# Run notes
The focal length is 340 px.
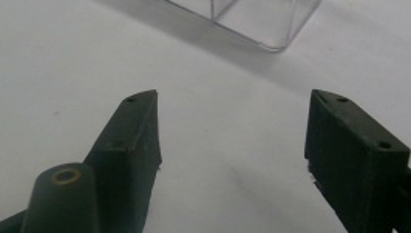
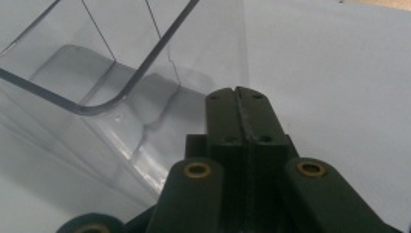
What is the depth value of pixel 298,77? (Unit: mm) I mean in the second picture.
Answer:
~163 mm.
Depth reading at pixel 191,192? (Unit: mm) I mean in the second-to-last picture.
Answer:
~144 mm.
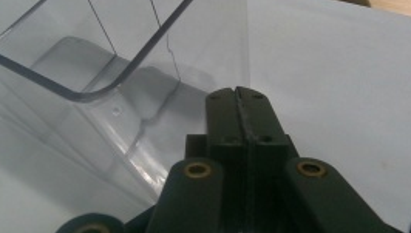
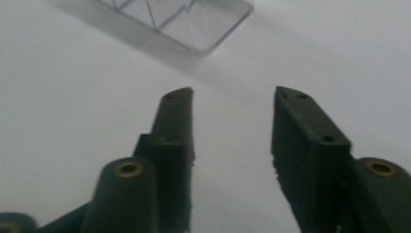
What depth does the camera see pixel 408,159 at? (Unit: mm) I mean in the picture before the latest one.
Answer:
~133 mm.
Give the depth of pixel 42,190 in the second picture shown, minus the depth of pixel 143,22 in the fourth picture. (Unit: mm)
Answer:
-82 mm.
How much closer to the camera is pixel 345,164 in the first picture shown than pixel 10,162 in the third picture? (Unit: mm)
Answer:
78 mm.
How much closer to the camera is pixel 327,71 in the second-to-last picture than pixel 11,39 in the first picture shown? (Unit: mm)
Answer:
33 mm.
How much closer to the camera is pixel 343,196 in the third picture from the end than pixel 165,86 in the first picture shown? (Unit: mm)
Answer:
108 mm.
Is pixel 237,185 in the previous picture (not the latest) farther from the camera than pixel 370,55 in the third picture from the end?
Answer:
Nope.
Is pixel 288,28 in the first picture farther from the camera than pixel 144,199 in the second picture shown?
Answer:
Yep.
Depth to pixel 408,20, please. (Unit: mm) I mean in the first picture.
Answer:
~188 mm.
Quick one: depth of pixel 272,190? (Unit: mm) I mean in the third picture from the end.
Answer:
~78 mm.
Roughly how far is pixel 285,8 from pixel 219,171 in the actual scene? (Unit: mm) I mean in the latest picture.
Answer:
~128 mm.
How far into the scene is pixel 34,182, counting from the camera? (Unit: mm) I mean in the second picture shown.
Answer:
~157 mm.
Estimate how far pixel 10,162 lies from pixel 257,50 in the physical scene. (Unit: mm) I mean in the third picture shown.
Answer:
~133 mm.
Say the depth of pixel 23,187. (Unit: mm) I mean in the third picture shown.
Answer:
~150 mm.
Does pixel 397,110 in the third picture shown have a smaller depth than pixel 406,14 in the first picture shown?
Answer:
Yep.
